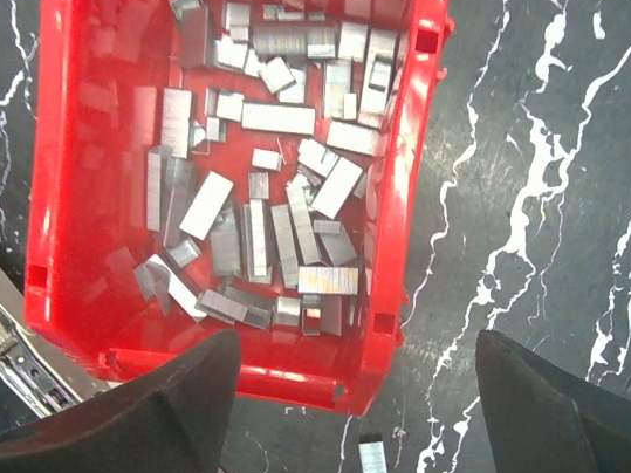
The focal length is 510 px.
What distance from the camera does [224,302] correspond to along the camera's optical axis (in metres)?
0.231

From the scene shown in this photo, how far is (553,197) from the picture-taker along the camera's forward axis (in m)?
0.230

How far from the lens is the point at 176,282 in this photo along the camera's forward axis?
234mm

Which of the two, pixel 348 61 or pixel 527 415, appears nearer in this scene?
pixel 527 415

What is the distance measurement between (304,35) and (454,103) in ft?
0.238

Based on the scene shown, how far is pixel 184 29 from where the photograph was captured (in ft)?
0.741

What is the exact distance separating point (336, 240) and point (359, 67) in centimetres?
7.6

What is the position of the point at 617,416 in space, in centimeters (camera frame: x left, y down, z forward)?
(-4.4, 2.6, 6.8)

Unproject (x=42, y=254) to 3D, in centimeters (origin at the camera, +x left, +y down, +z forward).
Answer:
(8.6, 0.6, 17.0)

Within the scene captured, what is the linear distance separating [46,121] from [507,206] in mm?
187

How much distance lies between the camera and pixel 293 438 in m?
0.254

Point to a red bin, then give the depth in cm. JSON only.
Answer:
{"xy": [43, 207], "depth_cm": 16.8}

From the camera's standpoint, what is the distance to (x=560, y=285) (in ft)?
0.770

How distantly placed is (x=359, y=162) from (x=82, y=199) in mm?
113

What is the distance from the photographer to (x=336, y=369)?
20.9 centimetres

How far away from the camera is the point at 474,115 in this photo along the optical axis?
22.9cm

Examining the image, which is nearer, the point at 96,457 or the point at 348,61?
the point at 96,457

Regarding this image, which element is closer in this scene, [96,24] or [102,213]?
[96,24]
